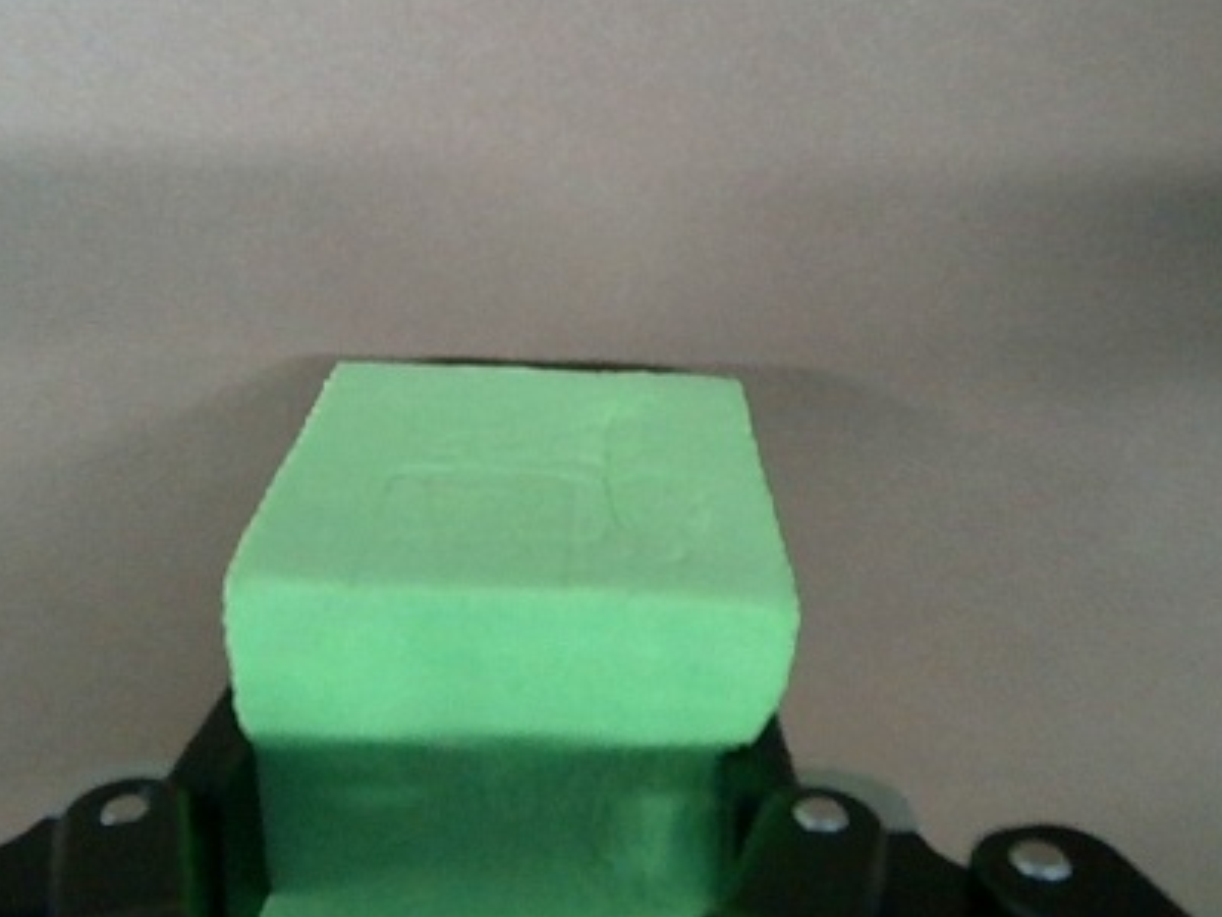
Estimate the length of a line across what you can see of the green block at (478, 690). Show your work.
Actual size ≈ 5.7 cm
Edge pixels: (236, 690), (780, 690)
Size in pixels = 780 - 236 = 544 px
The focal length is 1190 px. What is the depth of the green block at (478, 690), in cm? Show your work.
Distance from the camera = focal length × actual size / size in pixels = 1190 × 5.7 / 544 = 12.5 cm
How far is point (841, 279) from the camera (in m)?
0.19
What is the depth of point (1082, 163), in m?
0.19
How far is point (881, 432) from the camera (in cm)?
19.6
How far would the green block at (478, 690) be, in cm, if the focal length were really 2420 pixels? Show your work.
Distance from the camera = focal length × actual size / size in pixels = 2420 × 5.7 / 544 = 25.4 cm
